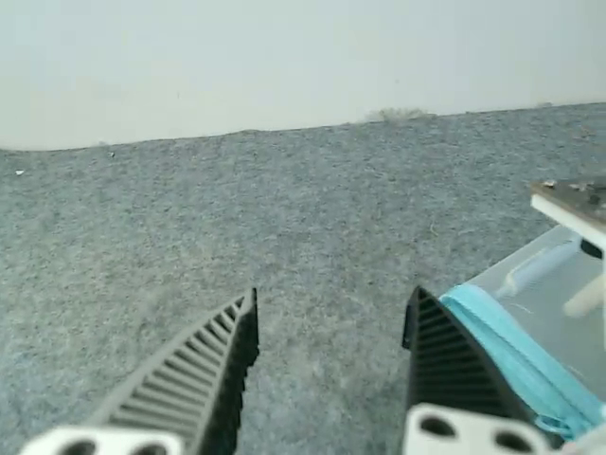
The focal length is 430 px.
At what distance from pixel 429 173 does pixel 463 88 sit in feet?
0.358

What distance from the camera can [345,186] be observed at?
329mm

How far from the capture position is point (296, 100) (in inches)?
15.37

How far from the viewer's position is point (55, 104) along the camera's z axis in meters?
0.391

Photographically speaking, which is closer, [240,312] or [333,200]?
[240,312]

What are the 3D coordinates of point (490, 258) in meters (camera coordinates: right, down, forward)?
(0.117, 0.018, 0.266)

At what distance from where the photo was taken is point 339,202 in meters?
0.317

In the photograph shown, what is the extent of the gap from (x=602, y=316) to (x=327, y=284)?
0.496 feet

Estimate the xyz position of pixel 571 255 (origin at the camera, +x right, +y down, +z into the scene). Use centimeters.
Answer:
(16.3, 1.5, 25.9)

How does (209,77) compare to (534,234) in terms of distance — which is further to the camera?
(209,77)

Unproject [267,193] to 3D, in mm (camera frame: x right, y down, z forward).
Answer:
(-26, -28, 333)

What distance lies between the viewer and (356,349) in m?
0.235

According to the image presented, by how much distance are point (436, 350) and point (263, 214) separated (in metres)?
0.223

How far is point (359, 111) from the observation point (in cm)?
39.4

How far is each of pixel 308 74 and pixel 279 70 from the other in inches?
0.99

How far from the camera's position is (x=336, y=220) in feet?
0.999

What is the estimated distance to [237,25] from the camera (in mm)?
348

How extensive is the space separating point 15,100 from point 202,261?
25.5 cm

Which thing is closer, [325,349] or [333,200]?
[325,349]

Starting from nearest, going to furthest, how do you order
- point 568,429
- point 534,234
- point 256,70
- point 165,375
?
point 165,375
point 568,429
point 534,234
point 256,70

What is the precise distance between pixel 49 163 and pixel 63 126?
3.8cm

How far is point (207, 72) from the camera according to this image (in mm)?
373

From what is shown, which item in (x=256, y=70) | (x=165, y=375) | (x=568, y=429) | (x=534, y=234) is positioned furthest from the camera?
(x=256, y=70)
